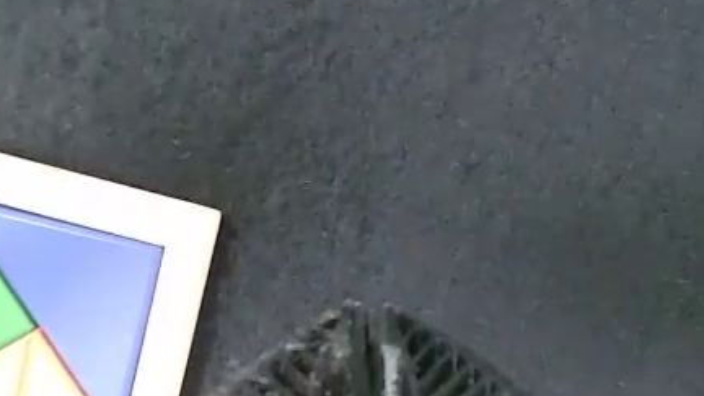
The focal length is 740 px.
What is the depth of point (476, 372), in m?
0.112
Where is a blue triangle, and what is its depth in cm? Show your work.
Location: (83, 281)
Edges: (34, 319), (144, 243)
Apparent size = √((144 − 34)² + (319 − 243)²) = 134 px
Real size ≈ 3.1 cm
Distance from the camera = focal length × real size ÷ apparent size = 740 × 3.1 ÷ 134 = 17.1 cm
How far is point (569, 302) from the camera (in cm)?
19.2
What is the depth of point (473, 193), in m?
0.186
